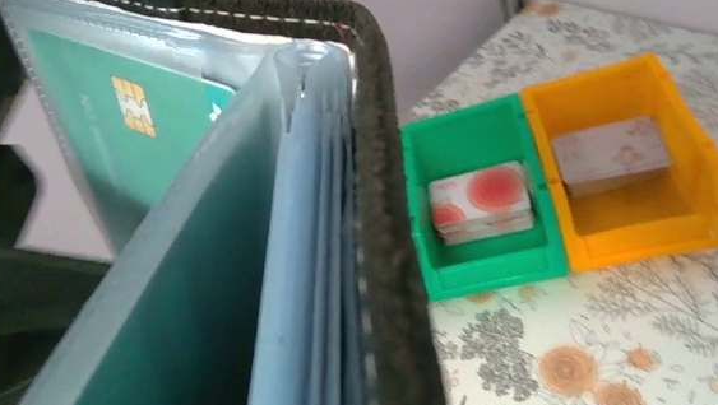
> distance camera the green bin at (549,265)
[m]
0.465 m.
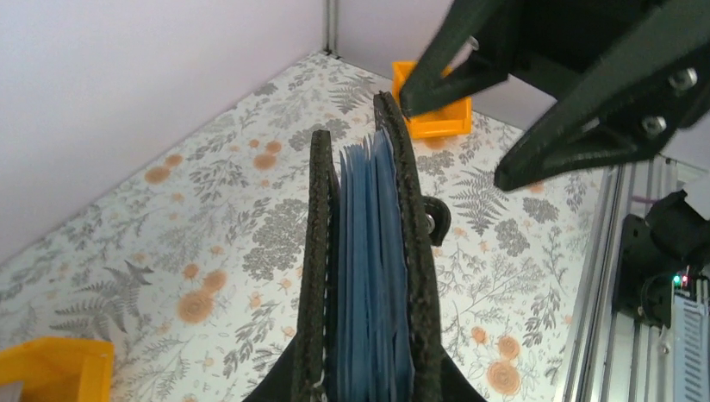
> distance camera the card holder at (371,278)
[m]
0.061 m.
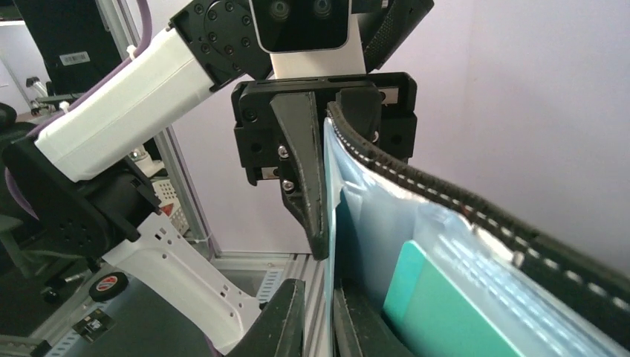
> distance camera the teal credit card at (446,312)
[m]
0.063 m.
